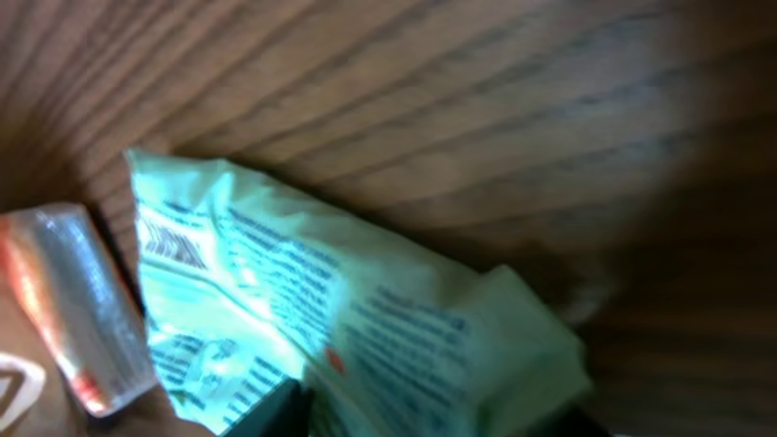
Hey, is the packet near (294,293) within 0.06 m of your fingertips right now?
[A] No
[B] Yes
[B]
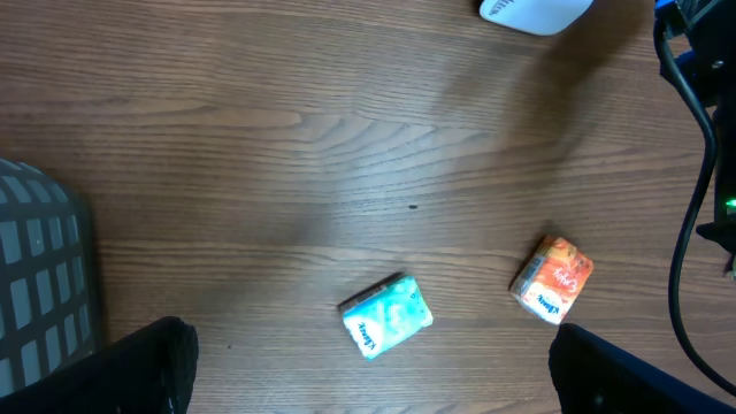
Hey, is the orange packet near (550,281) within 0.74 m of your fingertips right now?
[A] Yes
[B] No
[A]
